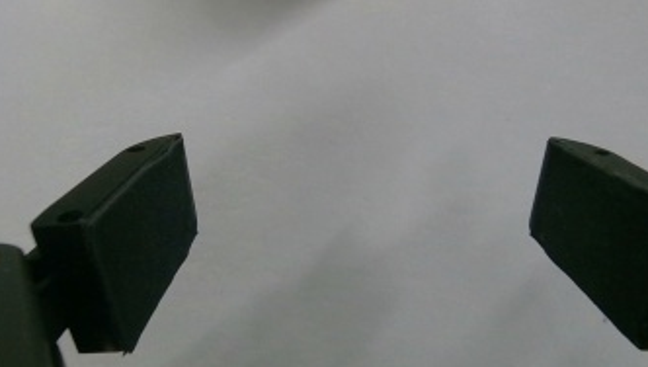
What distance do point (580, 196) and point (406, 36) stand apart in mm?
131

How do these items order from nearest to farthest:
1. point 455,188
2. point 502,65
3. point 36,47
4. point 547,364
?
point 547,364 < point 455,188 < point 502,65 < point 36,47

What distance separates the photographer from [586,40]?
18.5 centimetres

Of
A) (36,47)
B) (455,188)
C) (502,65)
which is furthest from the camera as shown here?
(36,47)

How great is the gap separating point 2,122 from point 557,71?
234mm

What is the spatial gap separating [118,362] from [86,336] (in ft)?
0.221

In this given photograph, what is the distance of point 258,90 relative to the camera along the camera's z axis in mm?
182

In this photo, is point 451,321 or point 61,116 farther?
point 61,116

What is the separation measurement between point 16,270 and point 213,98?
12.8cm

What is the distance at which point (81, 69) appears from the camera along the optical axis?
0.640ft

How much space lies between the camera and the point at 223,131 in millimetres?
172

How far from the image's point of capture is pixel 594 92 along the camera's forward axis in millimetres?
170

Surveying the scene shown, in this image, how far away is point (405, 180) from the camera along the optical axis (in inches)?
6.10

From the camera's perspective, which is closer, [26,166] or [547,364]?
[547,364]

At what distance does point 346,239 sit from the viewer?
0.145m

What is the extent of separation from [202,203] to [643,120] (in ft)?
0.568

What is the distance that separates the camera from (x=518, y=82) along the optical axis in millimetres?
175

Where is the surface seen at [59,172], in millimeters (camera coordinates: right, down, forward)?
(-102, -4, 166)

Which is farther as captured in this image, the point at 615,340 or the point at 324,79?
the point at 324,79

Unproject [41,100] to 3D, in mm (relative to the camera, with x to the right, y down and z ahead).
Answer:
(-121, -35, 187)

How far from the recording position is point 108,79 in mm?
191

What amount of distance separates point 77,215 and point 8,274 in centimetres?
1.2

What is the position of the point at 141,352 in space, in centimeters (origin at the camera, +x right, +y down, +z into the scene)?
(-5.6, 5.2, 13.0)
